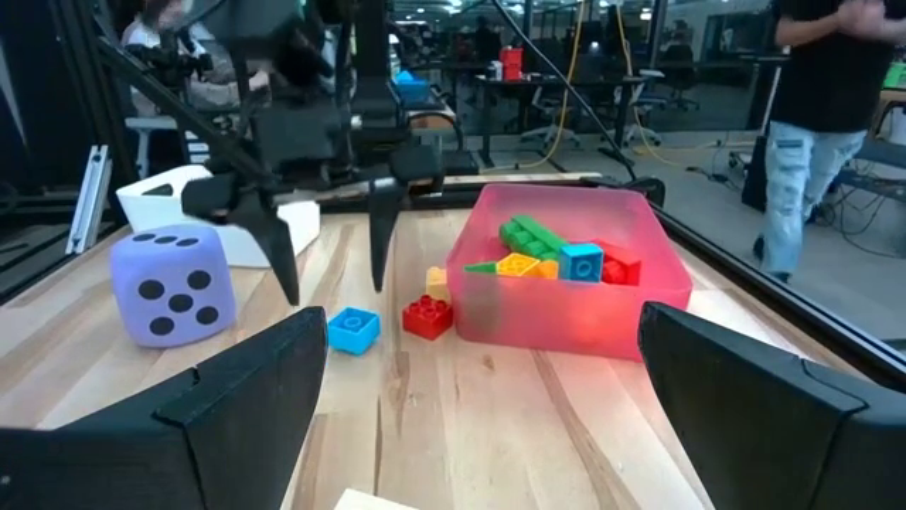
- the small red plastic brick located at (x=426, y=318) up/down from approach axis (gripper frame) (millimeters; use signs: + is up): -130
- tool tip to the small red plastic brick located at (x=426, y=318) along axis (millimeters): 244
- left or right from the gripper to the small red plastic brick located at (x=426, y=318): left
